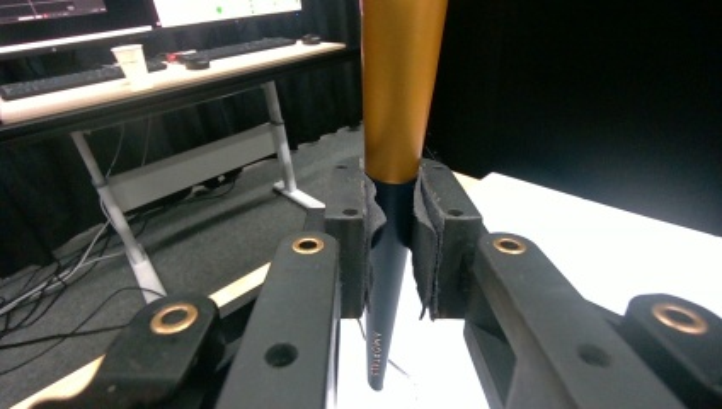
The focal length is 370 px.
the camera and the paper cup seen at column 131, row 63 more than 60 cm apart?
yes
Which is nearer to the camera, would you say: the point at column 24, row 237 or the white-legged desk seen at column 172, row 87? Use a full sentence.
Between the point at column 24, row 237 and the white-legged desk seen at column 172, row 87, the lens is nearest to the white-legged desk seen at column 172, row 87.
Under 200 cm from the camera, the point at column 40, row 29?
yes
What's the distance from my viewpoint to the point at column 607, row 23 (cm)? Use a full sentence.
The distance from the camera to the point at column 607, row 23 is 70.1 cm.
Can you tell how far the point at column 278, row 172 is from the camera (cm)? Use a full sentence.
The point at column 278, row 172 sits 220.1 cm from the camera.
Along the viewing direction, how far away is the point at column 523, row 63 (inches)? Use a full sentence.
Relative to the camera, the point at column 523, row 63 sits at a depth of 36.2 in.
